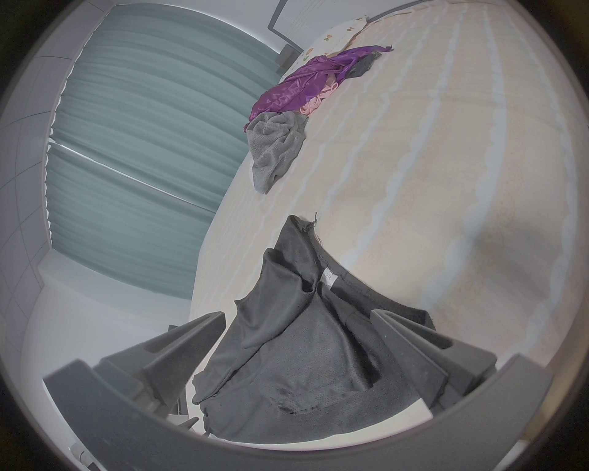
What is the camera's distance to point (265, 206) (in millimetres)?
370

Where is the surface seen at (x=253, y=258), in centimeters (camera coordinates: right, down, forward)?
(-8.8, 4.7, 33.2)

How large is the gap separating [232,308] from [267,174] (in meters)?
0.32

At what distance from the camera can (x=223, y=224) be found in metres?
0.75

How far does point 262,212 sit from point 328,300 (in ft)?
0.91

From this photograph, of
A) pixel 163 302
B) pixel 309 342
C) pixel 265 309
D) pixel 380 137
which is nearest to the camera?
pixel 309 342

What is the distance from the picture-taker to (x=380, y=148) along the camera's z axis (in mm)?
159

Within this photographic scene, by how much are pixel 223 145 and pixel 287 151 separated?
51.88 inches

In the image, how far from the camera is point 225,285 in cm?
42.1

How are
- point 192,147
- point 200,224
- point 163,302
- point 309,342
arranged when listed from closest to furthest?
point 309,342 < point 192,147 < point 200,224 < point 163,302

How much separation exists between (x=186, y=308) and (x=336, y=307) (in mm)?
2740

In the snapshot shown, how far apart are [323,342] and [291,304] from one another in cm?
5.5

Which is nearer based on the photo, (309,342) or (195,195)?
(309,342)

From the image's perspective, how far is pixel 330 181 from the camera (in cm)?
21.3

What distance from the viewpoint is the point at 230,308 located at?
0.34 metres

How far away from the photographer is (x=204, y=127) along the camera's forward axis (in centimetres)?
113.3

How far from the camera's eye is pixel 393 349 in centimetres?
6.2

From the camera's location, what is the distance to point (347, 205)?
17.7 centimetres

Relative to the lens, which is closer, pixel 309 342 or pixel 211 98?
pixel 309 342

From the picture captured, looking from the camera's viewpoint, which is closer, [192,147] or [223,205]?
[223,205]

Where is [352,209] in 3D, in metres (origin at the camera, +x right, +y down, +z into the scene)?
(0.064, -0.029, 0.169)

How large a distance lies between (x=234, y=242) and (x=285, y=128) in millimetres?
350

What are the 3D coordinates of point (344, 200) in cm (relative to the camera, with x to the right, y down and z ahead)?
(6.0, -4.2, 18.3)
